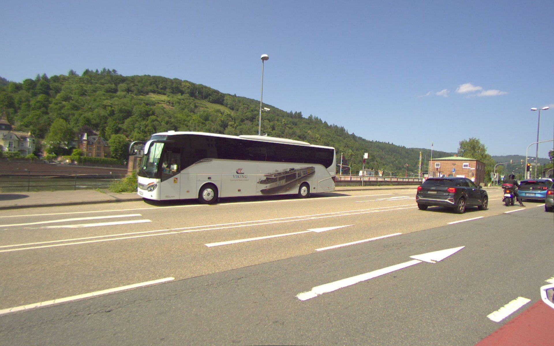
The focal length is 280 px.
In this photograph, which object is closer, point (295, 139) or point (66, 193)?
point (66, 193)

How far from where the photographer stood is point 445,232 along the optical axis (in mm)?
7368

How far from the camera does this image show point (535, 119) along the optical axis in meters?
36.0

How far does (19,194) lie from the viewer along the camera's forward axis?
40.9ft

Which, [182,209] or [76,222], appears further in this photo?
[182,209]

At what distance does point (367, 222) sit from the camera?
28.8 ft

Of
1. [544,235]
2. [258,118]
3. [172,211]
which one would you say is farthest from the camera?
[258,118]

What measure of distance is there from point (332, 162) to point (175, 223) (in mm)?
14425

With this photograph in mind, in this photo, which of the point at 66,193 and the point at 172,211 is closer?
the point at 172,211

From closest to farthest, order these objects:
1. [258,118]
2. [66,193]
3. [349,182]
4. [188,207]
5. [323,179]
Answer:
[188,207]
[66,193]
[323,179]
[258,118]
[349,182]

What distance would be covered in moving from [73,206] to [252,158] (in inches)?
329

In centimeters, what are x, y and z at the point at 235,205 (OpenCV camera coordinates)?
(-193, 131, 1270)

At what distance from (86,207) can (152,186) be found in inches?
99.7

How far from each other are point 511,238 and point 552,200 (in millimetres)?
9238

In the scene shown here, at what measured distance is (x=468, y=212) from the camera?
11412 millimetres

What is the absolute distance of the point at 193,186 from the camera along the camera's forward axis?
13825 mm

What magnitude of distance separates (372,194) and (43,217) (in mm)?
19449

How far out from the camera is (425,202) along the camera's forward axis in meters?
13.2

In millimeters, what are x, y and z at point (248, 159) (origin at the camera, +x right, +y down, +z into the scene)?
(-1711, -852, 15833)

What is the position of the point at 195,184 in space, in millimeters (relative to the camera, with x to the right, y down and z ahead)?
(-4077, 462, 13906)

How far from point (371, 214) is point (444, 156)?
263 feet

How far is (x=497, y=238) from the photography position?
686cm

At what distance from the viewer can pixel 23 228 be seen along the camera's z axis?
7146mm
